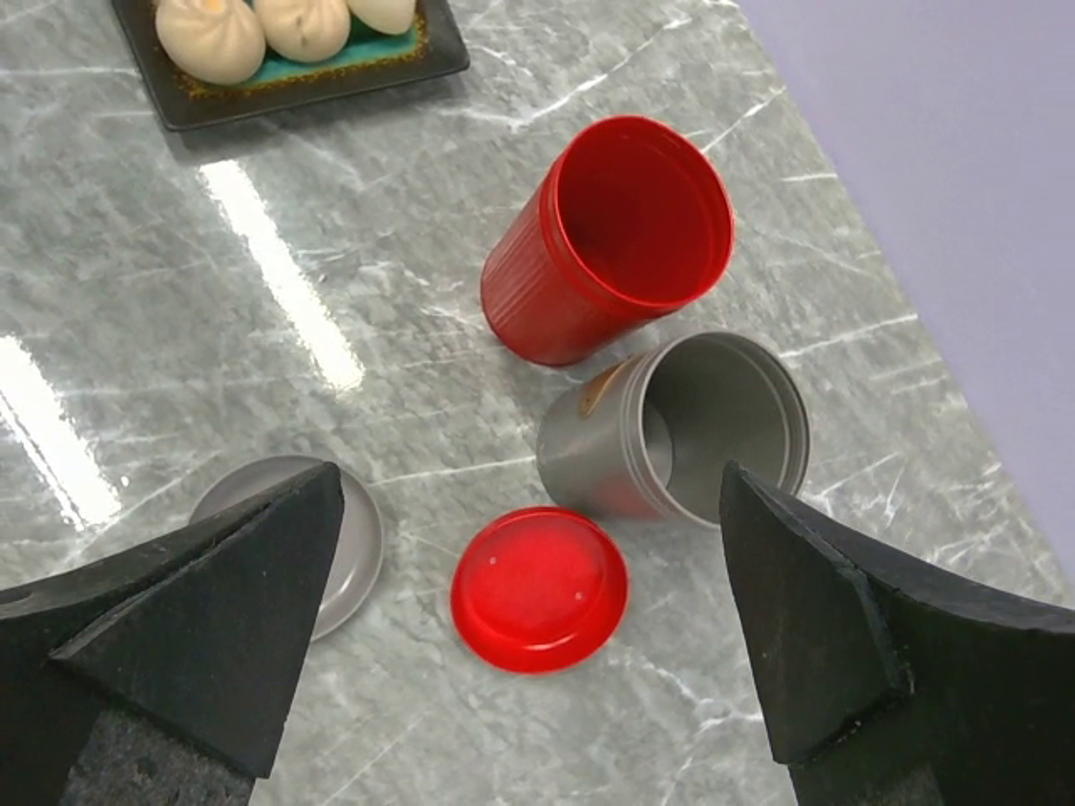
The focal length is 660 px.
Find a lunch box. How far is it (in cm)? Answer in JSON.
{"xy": [570, 294], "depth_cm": 35.3}
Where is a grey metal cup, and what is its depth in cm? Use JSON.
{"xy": [613, 455], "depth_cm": 34.6}
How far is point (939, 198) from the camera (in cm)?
54.3
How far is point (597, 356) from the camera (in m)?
0.49
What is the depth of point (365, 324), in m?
0.44
